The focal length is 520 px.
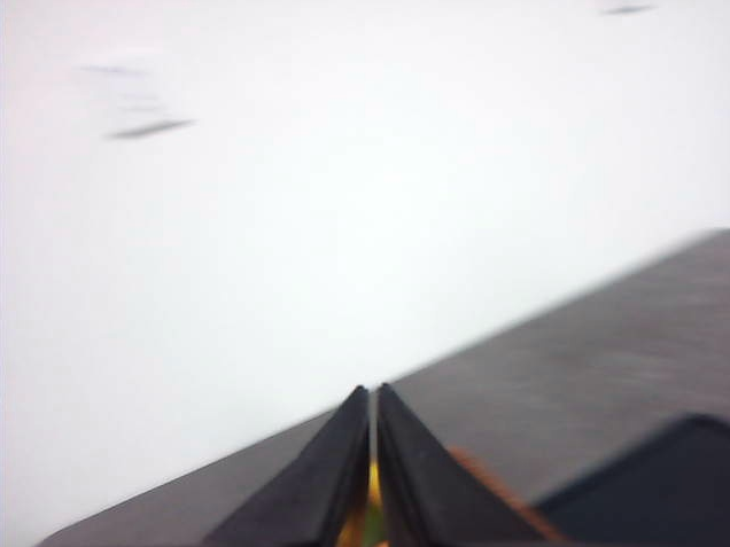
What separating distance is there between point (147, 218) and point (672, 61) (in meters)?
0.953

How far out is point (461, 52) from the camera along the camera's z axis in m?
0.786

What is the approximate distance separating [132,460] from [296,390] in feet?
0.780

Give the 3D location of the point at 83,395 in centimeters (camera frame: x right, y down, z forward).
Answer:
(-35.8, 15.5, 67.3)

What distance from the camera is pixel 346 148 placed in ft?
2.442

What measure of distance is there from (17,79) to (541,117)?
735 mm

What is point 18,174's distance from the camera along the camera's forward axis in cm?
59.7

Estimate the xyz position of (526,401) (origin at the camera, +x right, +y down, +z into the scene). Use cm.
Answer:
(22.0, 17.6, 70.9)

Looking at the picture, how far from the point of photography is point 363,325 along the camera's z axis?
0.816m

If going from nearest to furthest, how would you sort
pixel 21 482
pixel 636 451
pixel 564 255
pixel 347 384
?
pixel 636 451, pixel 21 482, pixel 347 384, pixel 564 255

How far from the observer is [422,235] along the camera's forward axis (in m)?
0.825

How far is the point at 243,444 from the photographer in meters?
0.776

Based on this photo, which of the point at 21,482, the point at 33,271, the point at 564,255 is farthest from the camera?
the point at 564,255

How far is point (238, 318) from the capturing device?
733 mm

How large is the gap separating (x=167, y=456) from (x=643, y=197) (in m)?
0.948

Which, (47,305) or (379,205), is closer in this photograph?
(47,305)

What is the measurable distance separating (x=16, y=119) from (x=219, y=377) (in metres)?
0.397

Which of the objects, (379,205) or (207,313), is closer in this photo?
(207,313)

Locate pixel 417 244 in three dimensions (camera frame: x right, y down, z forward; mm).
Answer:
(83, -46, 824)

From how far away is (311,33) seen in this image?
0.693 m

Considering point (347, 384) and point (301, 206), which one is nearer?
point (301, 206)

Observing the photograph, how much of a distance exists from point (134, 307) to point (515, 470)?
1.661ft

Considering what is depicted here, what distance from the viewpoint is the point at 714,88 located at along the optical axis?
3.364ft
